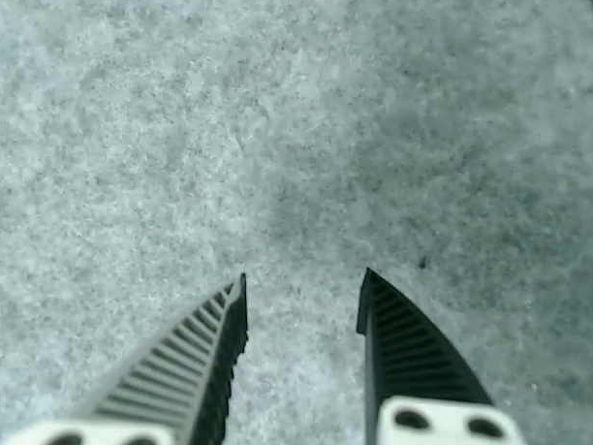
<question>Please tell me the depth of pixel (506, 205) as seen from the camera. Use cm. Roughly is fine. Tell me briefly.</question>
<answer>I'd estimate 14 cm.</answer>
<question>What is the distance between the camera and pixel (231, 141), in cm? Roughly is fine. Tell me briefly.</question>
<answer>15 cm.</answer>
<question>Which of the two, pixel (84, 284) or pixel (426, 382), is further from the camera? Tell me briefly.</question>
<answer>That's pixel (84, 284).</answer>
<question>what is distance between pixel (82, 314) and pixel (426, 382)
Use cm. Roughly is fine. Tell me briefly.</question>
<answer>About 13 cm apart.</answer>
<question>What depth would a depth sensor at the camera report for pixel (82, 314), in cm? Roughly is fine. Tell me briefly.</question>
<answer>I'd estimate 16 cm.</answer>
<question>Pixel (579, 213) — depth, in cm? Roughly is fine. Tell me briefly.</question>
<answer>I'd say 13 cm.</answer>
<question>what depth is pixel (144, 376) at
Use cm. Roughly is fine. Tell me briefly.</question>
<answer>It's about 8 cm away.</answer>
